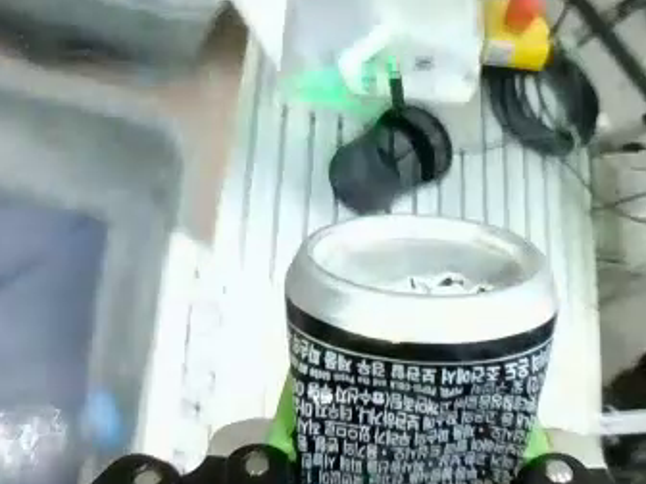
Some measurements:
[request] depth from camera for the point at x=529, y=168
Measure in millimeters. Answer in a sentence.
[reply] It's 799 millimetres away.
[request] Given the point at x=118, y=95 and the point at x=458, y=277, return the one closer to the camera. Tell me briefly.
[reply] The point at x=458, y=277, it seems.
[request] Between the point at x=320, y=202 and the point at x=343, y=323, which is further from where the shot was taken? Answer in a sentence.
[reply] The point at x=320, y=202 is deeper.
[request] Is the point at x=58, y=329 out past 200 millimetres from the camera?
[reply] yes
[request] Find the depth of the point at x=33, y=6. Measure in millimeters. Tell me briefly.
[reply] Approximately 382 millimetres.
